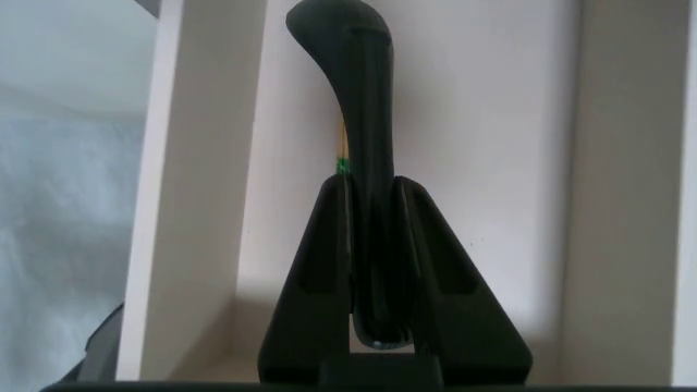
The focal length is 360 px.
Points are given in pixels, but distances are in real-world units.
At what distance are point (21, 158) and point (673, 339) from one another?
1188 mm

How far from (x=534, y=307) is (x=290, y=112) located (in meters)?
0.308

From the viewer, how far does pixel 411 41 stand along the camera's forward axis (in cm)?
34.6

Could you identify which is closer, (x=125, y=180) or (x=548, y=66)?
(x=548, y=66)

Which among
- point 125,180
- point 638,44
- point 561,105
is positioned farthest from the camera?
point 125,180

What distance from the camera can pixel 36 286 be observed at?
856 mm

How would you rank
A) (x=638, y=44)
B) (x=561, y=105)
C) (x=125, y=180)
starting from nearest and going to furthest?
(x=638, y=44), (x=561, y=105), (x=125, y=180)

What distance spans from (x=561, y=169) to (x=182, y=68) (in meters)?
0.331

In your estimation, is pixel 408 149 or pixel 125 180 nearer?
pixel 408 149

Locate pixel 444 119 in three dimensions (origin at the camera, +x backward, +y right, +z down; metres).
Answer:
(-0.350, 0.096, -0.074)

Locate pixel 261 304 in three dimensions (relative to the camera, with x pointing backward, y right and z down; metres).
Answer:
(-0.376, -0.090, 0.116)

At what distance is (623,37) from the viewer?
0.254 meters

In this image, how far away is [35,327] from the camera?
857mm

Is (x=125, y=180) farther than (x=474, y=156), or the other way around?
(x=125, y=180)

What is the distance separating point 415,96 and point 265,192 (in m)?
0.185

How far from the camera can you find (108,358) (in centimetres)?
55.7

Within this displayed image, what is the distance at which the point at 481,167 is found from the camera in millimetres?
346

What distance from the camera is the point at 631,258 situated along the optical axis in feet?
0.747

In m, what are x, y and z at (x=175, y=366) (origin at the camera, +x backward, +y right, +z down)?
(-0.295, -0.143, 0.144)

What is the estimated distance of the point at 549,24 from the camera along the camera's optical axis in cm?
32.8

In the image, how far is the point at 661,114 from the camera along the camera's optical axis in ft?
0.679

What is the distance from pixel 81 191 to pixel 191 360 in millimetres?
728

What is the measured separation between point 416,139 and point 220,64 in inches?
7.75
